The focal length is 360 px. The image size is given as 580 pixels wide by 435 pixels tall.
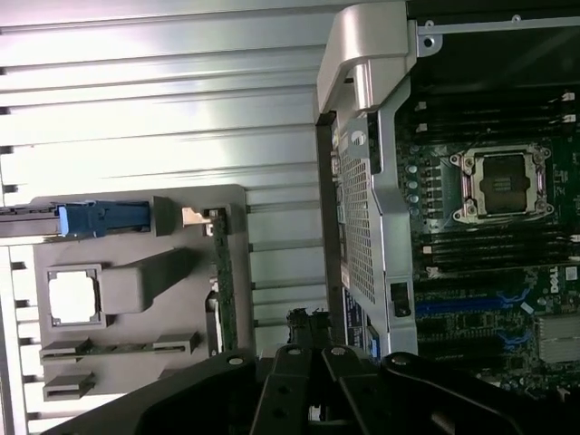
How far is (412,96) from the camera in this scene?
13.46 inches

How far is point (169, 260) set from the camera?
0.992ft

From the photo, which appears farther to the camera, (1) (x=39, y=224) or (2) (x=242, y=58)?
(2) (x=242, y=58)

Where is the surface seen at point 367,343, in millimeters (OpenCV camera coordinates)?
(78, 120, 354)

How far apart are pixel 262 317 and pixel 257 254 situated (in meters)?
0.066

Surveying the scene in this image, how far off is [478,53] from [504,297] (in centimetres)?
23.7

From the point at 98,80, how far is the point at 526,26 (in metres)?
0.369

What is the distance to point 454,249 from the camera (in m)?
0.350

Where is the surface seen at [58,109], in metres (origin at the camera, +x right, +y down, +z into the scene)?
(-0.237, -0.116, 0.363)

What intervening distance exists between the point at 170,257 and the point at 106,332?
12.9cm

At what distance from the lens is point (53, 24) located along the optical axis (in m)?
0.360

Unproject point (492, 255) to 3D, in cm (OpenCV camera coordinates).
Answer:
(20.2, 3.3, 35.2)

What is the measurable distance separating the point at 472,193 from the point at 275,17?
0.863ft

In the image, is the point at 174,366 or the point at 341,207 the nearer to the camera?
the point at 341,207

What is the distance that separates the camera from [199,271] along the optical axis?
1.193ft

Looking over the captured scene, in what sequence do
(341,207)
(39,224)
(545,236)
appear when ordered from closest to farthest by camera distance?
(39,224)
(341,207)
(545,236)

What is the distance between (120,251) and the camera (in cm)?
36.0

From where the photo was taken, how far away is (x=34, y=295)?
14.51 inches

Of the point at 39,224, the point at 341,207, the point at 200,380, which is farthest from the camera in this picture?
the point at 341,207

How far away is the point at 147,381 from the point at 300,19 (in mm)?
400

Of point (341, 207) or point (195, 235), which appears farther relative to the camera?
point (195, 235)

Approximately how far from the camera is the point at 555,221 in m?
0.353

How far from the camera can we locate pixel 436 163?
34.5 cm
